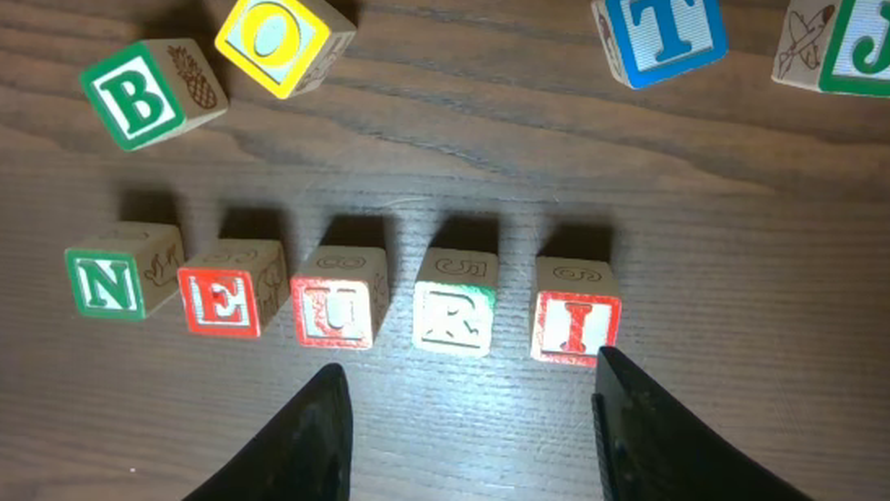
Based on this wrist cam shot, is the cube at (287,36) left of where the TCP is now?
Yep.

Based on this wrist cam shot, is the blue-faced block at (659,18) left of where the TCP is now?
Nope.

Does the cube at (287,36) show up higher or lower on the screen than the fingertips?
Higher.

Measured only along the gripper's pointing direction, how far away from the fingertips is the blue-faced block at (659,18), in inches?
Approximately 4 inches.

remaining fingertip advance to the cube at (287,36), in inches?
Approximately 4 inches.

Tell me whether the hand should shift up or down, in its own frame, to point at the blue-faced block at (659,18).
Up.

